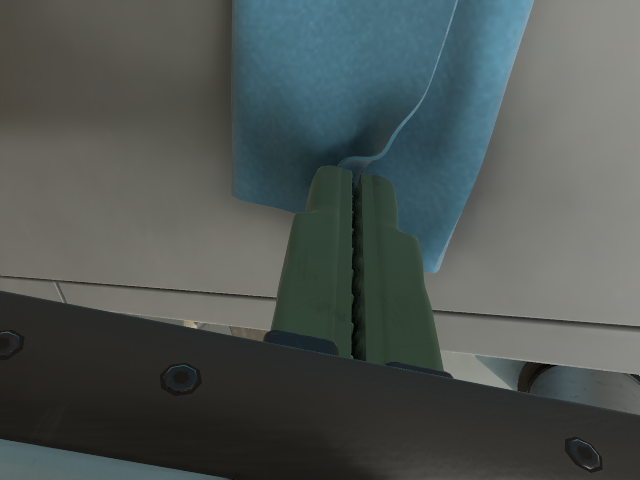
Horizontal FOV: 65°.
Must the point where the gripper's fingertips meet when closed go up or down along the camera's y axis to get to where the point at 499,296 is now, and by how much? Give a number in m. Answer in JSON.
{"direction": "down", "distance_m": 0.031}

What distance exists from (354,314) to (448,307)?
86 millimetres

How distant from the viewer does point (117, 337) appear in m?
0.062

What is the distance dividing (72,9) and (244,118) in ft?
0.318

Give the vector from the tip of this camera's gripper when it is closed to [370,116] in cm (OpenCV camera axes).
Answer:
(0.7, -2.6, 0.3)

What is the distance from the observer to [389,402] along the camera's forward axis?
0.063 meters

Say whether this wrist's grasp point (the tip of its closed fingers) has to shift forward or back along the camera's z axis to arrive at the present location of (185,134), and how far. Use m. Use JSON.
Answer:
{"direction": "forward", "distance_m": 0.048}

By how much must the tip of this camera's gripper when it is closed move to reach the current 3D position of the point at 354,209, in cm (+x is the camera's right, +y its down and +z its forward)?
(0.1, 0.4, -1.5)

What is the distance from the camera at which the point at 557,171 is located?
143 mm

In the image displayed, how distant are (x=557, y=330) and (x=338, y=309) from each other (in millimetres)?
105

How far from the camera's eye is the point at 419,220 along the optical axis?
0.162 m

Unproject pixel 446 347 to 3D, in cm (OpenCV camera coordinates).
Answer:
(4.8, 4.1, 18.9)

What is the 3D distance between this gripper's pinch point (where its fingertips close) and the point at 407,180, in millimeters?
22

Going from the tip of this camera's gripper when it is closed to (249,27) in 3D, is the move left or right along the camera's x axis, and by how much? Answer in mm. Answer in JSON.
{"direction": "left", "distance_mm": 29}

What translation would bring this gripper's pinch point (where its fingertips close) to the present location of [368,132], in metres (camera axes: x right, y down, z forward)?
(0.006, -0.021, 0.003)

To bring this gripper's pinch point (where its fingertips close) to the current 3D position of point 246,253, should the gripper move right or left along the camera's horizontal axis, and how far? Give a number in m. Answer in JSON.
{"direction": "left", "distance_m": 0.040}

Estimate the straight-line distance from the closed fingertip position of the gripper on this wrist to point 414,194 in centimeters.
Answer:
2.4

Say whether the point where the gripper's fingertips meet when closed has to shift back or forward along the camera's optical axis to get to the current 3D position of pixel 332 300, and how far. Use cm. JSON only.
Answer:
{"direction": "back", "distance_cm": 5.7}

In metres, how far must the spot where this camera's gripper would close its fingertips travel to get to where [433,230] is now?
0.030

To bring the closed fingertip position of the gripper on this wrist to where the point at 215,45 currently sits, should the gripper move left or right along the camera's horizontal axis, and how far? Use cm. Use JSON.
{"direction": "left", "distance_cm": 4.5}
